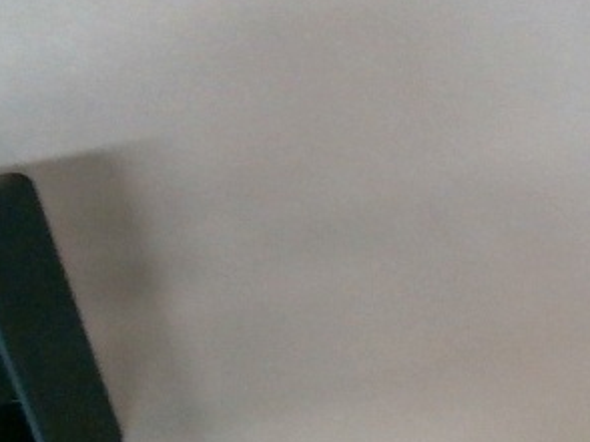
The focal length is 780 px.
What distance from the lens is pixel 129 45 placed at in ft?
1.602

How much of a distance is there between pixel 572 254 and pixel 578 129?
0.082m

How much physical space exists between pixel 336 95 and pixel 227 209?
0.105m

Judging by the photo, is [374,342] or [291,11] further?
[374,342]

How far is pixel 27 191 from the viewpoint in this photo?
1.700ft

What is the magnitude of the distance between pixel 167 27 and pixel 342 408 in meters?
0.285

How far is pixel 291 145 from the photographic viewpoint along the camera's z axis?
0.492 m

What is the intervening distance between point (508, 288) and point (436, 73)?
149 millimetres

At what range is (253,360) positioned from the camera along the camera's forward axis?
21.78 inches

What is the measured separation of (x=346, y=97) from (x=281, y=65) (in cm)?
4.3

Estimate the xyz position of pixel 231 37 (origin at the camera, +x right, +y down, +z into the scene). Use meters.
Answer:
(-0.037, -0.110, 0.475)

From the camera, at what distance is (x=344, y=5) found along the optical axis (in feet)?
1.497

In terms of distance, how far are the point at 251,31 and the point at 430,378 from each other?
26.1cm

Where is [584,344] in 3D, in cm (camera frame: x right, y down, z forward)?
(19.5, 8.3, 50.5)

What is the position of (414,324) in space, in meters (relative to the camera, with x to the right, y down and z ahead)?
(0.082, 0.070, 0.522)

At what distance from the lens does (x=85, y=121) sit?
0.511 metres

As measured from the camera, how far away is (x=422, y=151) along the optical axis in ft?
1.570

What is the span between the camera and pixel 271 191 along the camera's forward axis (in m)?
0.506

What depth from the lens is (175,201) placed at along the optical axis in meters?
0.520

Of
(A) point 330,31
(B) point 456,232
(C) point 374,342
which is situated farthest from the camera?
(C) point 374,342

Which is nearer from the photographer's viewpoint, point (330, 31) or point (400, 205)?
point (330, 31)

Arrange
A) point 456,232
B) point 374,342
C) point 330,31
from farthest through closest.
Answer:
1. point 374,342
2. point 456,232
3. point 330,31

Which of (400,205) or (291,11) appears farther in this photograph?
(400,205)
